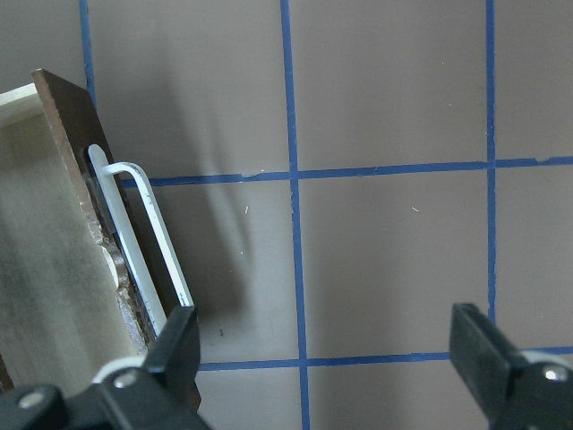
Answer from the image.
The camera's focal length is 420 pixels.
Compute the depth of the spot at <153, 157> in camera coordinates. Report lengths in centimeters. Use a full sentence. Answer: Looking through the camera, the spot at <153, 157> is about 50.2 centimeters away.
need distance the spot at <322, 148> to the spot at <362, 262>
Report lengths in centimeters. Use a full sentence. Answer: A straight line from the spot at <322, 148> to the spot at <362, 262> would be 14.6 centimeters long.
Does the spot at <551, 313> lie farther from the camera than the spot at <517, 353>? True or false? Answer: true
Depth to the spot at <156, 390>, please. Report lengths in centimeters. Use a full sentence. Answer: From the lens, the spot at <156, 390> is about 9.8 centimeters away.
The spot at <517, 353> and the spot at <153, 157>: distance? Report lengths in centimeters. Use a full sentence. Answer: Going straight from the spot at <517, 353> to the spot at <153, 157> covers 46.3 centimeters.
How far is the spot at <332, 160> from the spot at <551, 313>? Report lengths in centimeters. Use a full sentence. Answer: Taking depth into account, the spot at <332, 160> and the spot at <551, 313> are 33.1 centimeters apart.
